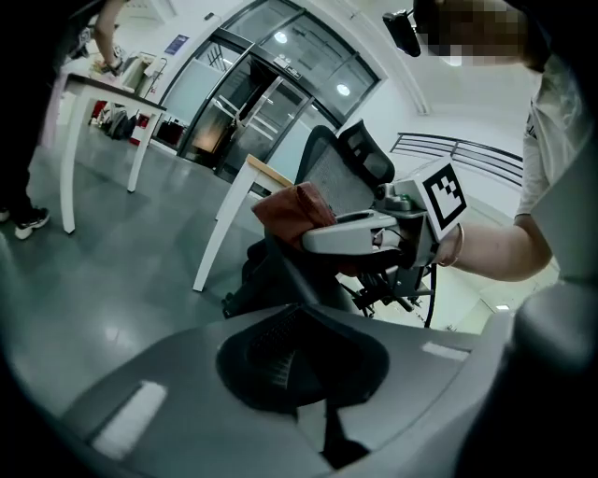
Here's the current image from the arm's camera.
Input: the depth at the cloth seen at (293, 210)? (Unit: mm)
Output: approx. 161 millimetres
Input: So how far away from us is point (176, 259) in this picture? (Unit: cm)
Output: approx. 70.6 centimetres
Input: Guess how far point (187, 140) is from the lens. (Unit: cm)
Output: approx. 191.8 centimetres
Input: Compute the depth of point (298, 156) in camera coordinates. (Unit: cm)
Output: approx. 278.0 centimetres
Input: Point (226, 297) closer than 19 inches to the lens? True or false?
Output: false
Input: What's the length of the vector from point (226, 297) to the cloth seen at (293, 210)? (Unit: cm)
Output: approx. 76.9 centimetres
